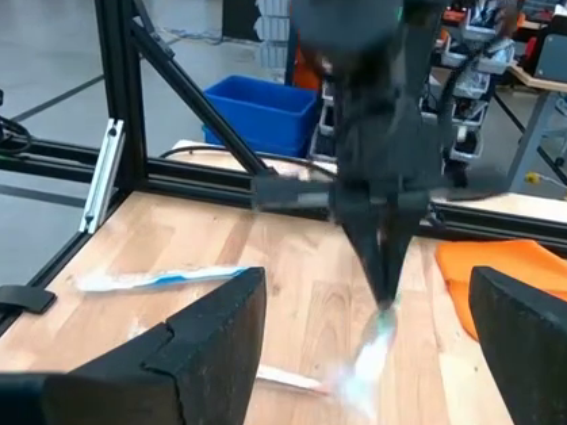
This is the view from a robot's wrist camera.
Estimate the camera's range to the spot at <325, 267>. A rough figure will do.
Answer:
Somewhere near 55 cm.
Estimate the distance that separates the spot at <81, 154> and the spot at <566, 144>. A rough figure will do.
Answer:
345 cm or so.
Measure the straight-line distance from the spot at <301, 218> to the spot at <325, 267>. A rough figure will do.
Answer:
About 11 cm.
